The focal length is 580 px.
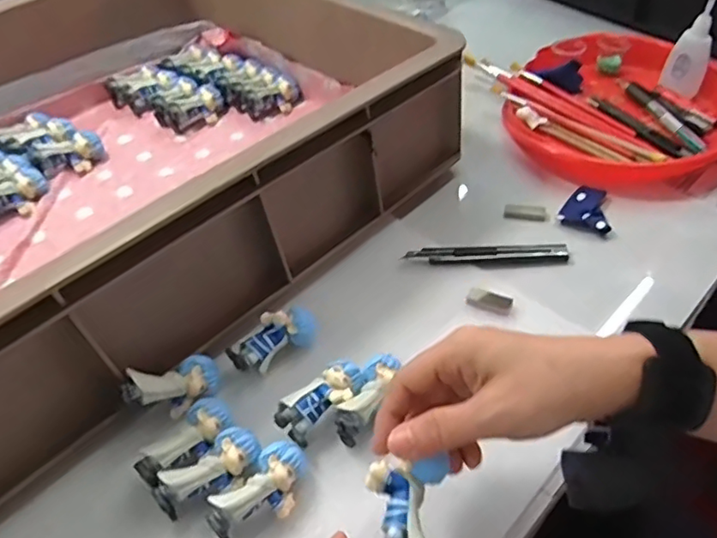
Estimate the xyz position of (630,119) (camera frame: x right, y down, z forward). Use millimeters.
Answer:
(282, -153, 572)

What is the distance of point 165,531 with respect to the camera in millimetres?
346

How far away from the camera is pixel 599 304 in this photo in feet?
1.425

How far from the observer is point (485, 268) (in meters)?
0.460

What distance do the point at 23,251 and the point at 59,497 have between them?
0.242m

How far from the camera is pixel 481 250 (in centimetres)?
47.2

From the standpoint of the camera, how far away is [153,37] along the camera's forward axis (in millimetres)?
713

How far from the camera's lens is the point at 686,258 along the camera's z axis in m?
0.445

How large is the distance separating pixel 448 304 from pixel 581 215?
16.3cm

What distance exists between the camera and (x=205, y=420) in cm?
36.8

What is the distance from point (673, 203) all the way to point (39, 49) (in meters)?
0.680

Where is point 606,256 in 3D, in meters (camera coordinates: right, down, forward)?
(0.209, -0.010, 0.461)

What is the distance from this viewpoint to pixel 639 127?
563 millimetres

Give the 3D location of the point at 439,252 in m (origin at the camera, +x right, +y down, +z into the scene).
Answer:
(0.069, -0.012, 0.473)

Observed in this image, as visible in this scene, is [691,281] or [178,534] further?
[691,281]

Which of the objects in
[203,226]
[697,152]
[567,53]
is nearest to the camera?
[203,226]

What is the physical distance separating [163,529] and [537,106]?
50.9 centimetres

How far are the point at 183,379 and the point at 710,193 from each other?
47.8cm

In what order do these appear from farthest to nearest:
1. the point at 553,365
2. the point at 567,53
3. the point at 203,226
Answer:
1. the point at 567,53
2. the point at 203,226
3. the point at 553,365

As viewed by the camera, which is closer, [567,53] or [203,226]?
[203,226]

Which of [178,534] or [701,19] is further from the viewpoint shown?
[701,19]

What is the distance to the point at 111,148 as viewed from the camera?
0.631m

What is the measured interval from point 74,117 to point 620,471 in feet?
2.124
